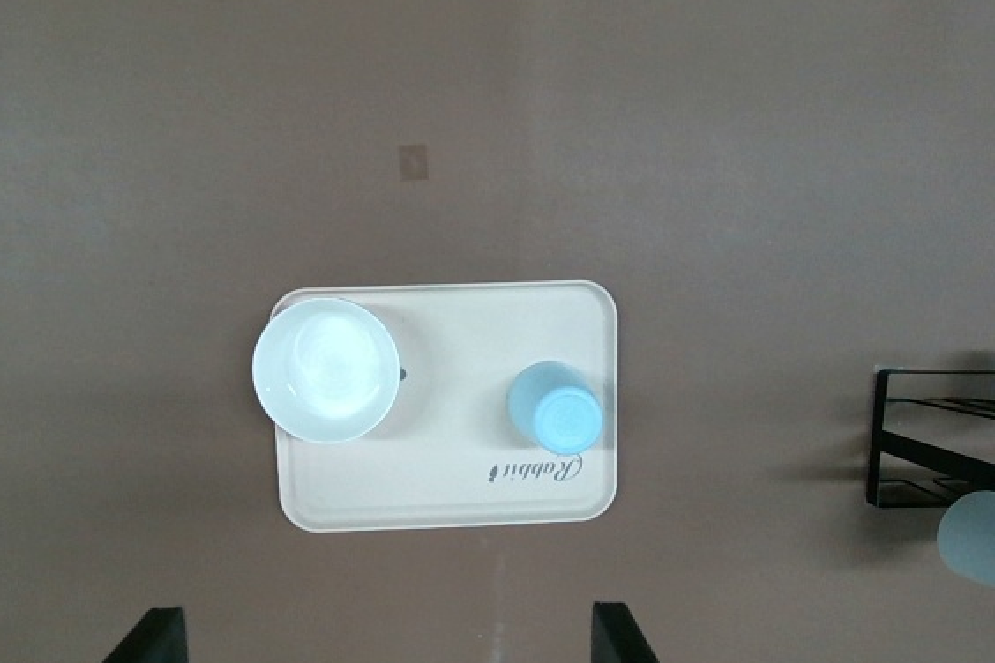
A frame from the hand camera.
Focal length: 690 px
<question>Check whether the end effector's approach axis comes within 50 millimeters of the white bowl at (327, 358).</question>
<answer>No</answer>
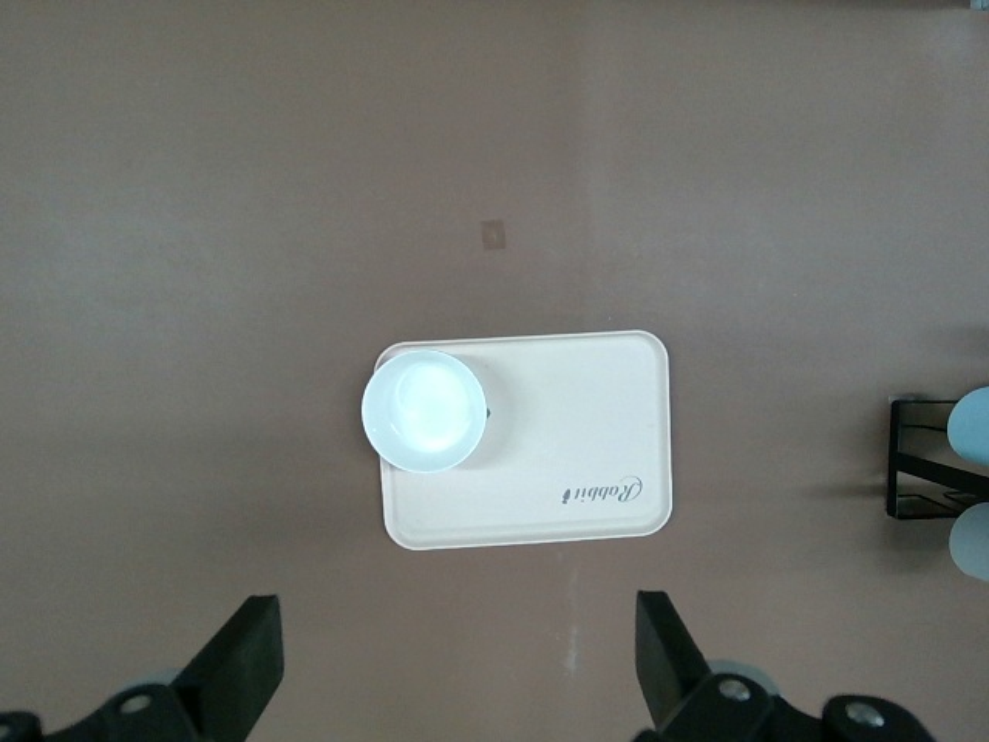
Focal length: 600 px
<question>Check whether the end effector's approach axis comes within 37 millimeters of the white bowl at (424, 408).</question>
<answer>No</answer>
